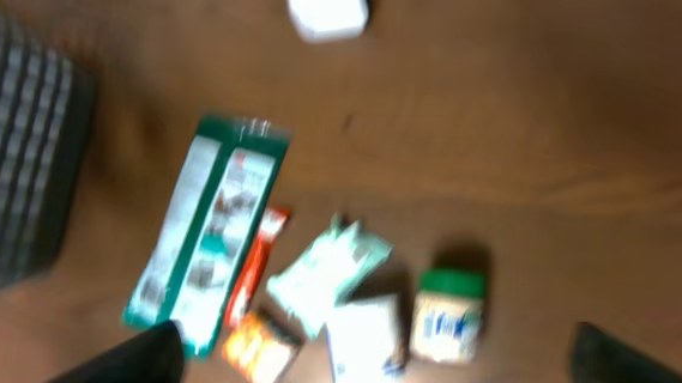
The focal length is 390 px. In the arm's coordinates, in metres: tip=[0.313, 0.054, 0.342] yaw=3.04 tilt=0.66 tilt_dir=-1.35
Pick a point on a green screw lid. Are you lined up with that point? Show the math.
Green screw lid: pixel (452, 281)
Going straight down, the gripper lands at: (446, 306)
Offset right in the image ≈ 0.006 m
Offset up in the image ≈ 0.023 m
Image right, in the arm's axes = (cos(yaw), sin(yaw)) = (cos(3.04), sin(3.04)) = (-0.995, 0.101)
Image up, in the arm's axes = (-sin(yaw), cos(yaw)) = (-0.101, -0.995)
Move = offset right * image right + offset up * image up = 0.006 * (-0.995, 0.101) + 0.023 * (-0.101, -0.995) = (-0.008, -0.022) m
New position = tip + move = (0.313, 0.054) + (-0.008, -0.022) = (0.305, 0.032) m
Length of the move = sqrt((-0.008)^2 + (-0.022)^2) = 0.023 m
Lined up (within 0.02 m)? 0.023 >= 0.02, so no
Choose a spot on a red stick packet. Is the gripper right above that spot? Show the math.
Red stick packet: pixel (276, 216)
Going straight down, the gripper lands at: (446, 306)
Offset right in the image ≈ -0.210 m
Offset up in the image ≈ 0.105 m
Image right, in the arm's axes = (cos(yaw), sin(yaw)) = (cos(3.04), sin(3.04)) = (-0.995, 0.101)
Image up, in the arm's axes = (-sin(yaw), cos(yaw)) = (-0.101, -0.995)
Move = offset right * image right + offset up * image up = -0.210 * (-0.995, 0.101) + 0.105 * (-0.101, -0.995) = (0.198, -0.126) m
New position = tip + move = (0.313, 0.054) + (0.198, -0.126) = (0.511, -0.072) m
Length of the move = sqrt(0.198^2 + (-0.126)^2) = 0.235 m
Lined up (within 0.02 m)? 0.235 >= 0.02, so no
